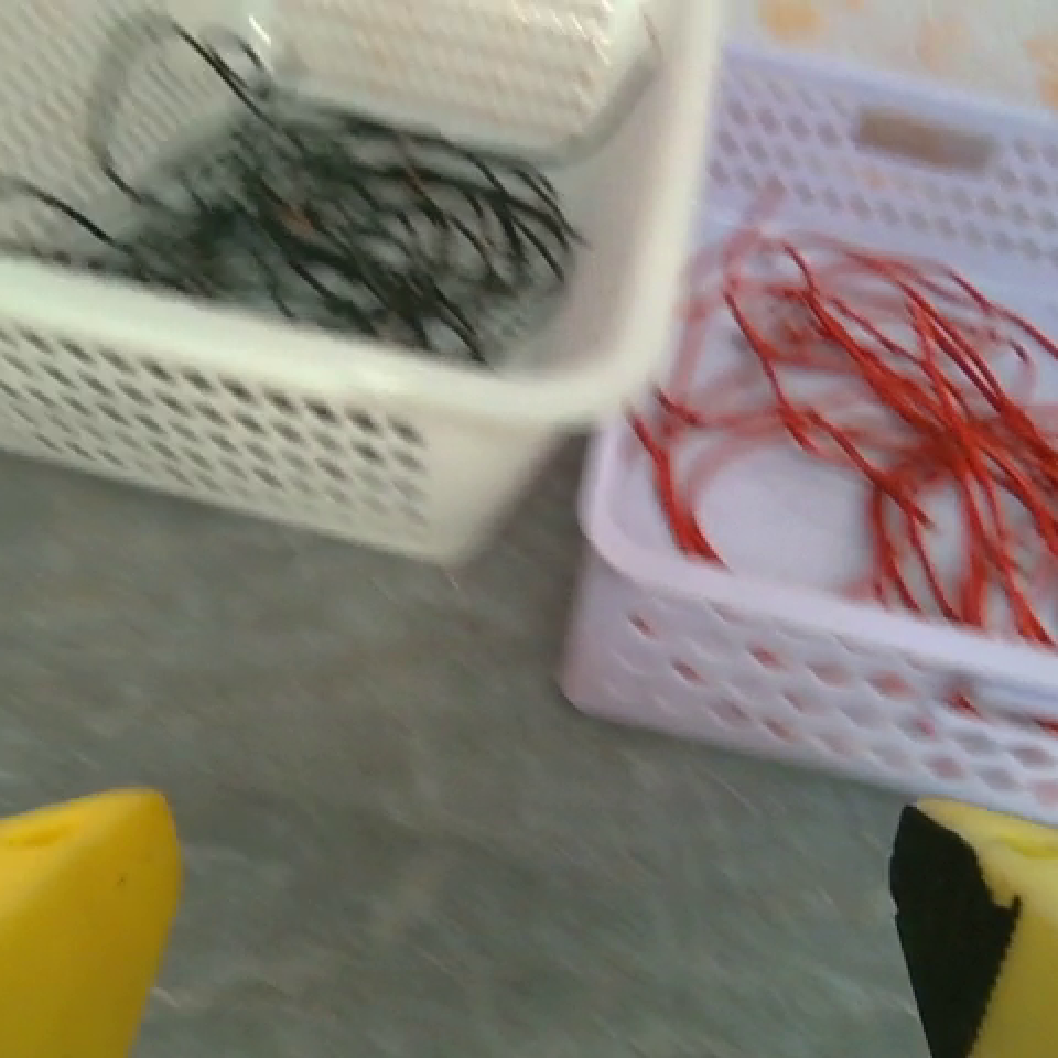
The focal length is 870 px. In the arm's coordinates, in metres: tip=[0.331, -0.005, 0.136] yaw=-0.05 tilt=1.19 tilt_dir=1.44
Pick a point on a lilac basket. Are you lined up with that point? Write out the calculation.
Lilac basket: at (818, 684)
Where the gripper would land if it went straight down: below the picture
Gap right in the picture ≈ 0.084 m
Gap up in the picture ≈ 0.074 m
Picture right, in the arm's axes = (cos(yaw), sin(yaw)) = (cos(-0.05), sin(-0.05)) = (0.999, -0.050)
Picture up, in the arm's axes = (-sin(yaw), cos(yaw)) = (0.050, 0.999)
Move = gap right * picture right + gap up * picture up = 0.084 * (0.999, -0.050) + 0.074 * (0.050, 0.999) = (0.088, 0.070) m
New position = tip + move = (0.331, -0.005) + (0.088, 0.070) = (0.419, 0.065) m
Distance to move = sqrt(0.088^2 + 0.070^2) = 0.112 m
Lined up (within 0.02 m)? 0.112 >= 0.02, so no
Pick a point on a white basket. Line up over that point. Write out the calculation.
White basket: at (223, 419)
Where the gripper would land if it went straight down: below the picture
Gap right in the picture ≈ -0.065 m
Gap up in the picture ≈ 0.125 m
Picture right, in the arm's axes = (cos(yaw), sin(yaw)) = (cos(-0.05), sin(-0.05)) = (0.999, -0.050)
Picture up, in the arm's axes = (-sin(yaw), cos(yaw)) = (0.050, 0.999)
Move = gap right * picture right + gap up * picture up = -0.065 * (0.999, -0.050) + 0.125 * (0.050, 0.999) = (-0.059, 0.128) m
New position = tip + move = (0.331, -0.005) + (-0.059, 0.128) = (0.272, 0.123) m
Distance to move = sqrt((-0.059)^2 + 0.128^2) = 0.141 m
Lined up to begin with (within 0.02 m)? 0.141 >= 0.02, so no
